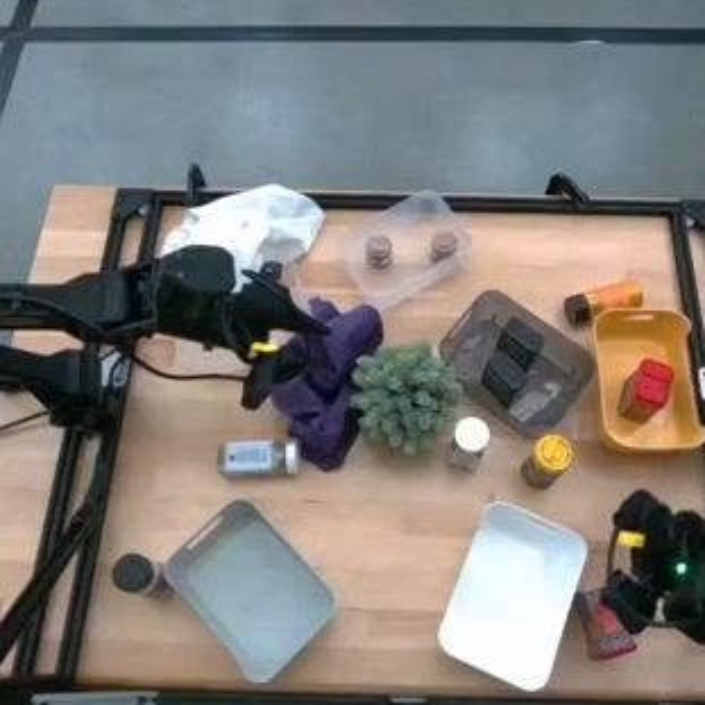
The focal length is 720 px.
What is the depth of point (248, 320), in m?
0.790
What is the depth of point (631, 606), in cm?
75.4
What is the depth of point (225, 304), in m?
0.818
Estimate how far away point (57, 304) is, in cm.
74.6
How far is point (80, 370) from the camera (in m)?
0.919
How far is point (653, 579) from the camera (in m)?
0.790
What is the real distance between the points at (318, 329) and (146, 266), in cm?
21.8
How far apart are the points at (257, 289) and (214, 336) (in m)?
0.074
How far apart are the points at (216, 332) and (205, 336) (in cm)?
1.4
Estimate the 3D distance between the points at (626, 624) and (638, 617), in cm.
1.4
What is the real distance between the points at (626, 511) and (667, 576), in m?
0.078
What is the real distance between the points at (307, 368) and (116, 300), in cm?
22.9
